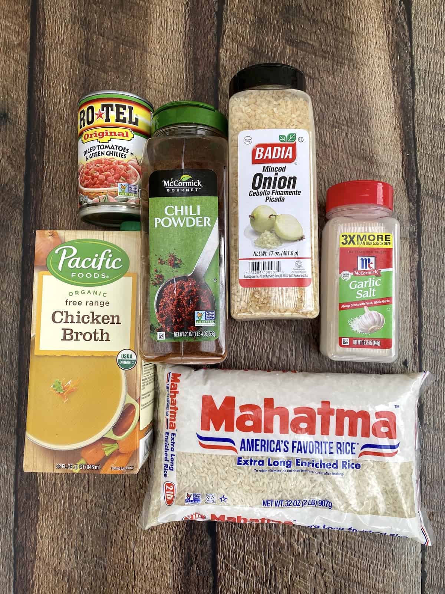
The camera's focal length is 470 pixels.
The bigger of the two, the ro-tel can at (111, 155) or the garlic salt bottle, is the garlic salt bottle.
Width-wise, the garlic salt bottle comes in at 2.4in.
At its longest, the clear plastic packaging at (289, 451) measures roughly 8.4in.
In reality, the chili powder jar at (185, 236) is 2.5in wide.
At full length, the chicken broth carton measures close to 7.8in.
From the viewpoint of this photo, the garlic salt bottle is 14.9in away.
